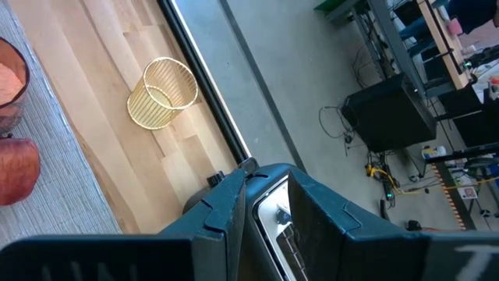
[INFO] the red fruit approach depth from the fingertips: 15.4 cm
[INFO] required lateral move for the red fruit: Left
